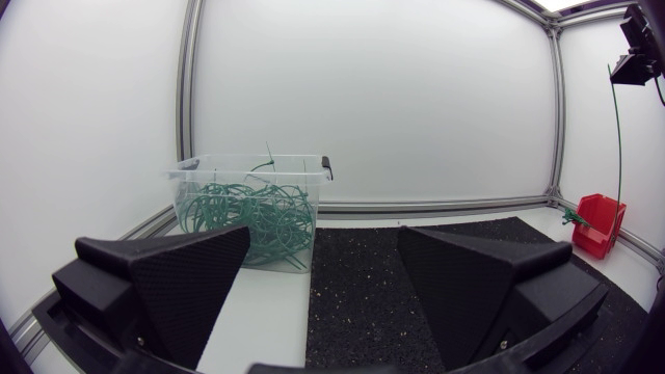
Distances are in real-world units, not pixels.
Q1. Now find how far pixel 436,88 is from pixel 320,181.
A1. 488 mm.

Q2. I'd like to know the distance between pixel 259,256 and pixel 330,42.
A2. 532 mm.

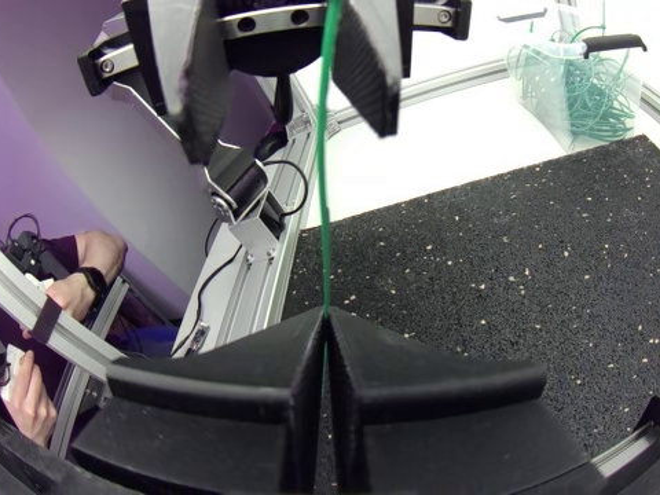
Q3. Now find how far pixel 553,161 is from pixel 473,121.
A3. 206 mm.

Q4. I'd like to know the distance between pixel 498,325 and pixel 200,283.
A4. 500 mm.

